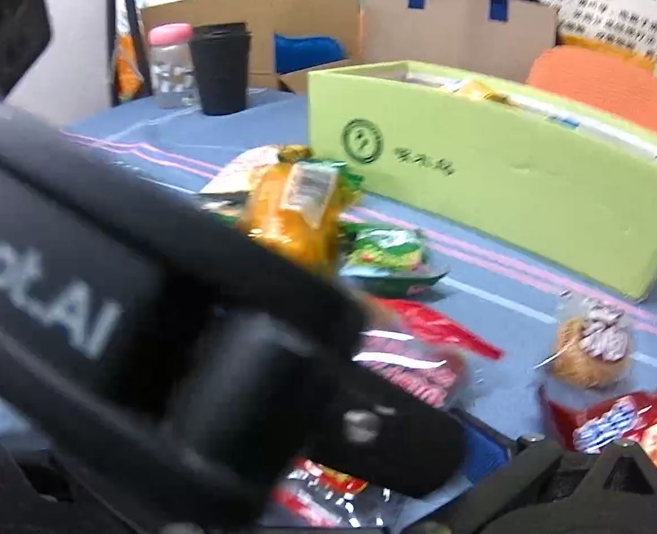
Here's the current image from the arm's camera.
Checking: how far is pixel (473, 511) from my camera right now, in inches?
2 in
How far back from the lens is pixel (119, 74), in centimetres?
79 cm
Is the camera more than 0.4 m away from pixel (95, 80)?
Yes
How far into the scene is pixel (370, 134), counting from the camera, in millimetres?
305 mm
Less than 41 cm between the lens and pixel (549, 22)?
No
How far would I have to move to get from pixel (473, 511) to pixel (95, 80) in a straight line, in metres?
0.99 m
